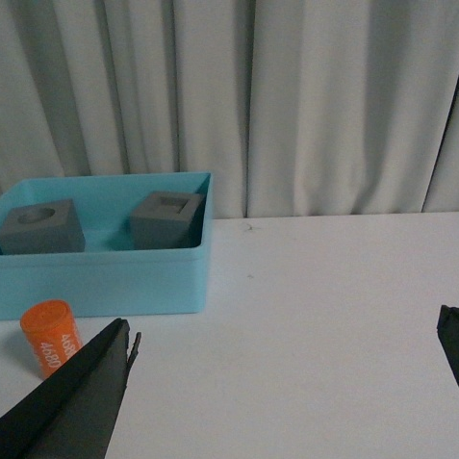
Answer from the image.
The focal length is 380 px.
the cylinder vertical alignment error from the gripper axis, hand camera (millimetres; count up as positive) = -194
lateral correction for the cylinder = left
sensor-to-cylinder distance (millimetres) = 360
